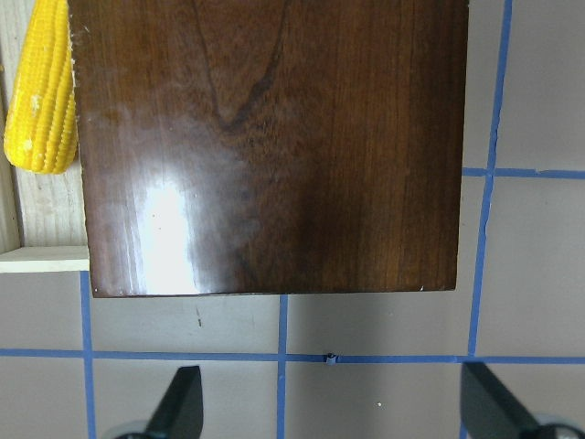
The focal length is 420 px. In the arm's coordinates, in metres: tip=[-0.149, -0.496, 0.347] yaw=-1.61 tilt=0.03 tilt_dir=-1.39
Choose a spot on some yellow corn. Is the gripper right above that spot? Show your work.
Yellow corn: pixel (41, 127)
Going straight down, the gripper lands at: (307, 280)
Error right in the picture ≈ -0.201 m
Error up in the picture ≈ 0.116 m
Picture right, in the arm's axes = (cos(yaw), sin(yaw)) = (cos(-1.61), sin(-1.61)) = (-0.039, -0.999)
Picture up, in the arm's axes = (-sin(yaw), cos(yaw)) = (0.999, -0.039)
Move = error right × picture right + error up × picture up = -0.201 × (-0.039, -0.999) + 0.116 × (0.999, -0.039) = (0.124, 0.196) m
New position = tip + move = (-0.149, -0.496) + (0.124, 0.196) = (-0.025, -0.300) m
Length of the move = √(0.124² + 0.196²) = 0.232 m
Lined up (within 0.02 m)? 0.232 ≥ 0.02, so no
